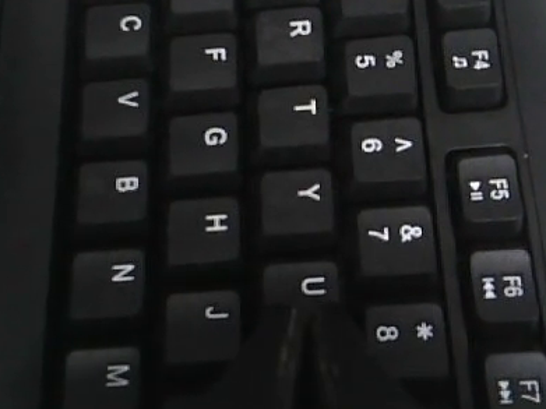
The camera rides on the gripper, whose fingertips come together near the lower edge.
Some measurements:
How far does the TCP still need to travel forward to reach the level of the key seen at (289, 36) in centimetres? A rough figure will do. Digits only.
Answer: 5
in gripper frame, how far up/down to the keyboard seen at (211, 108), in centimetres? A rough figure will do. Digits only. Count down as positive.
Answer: -4
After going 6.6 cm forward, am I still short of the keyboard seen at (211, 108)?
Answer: no
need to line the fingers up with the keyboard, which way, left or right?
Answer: left
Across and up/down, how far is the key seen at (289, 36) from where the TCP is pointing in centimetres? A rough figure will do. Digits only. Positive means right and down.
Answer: (0, -5)
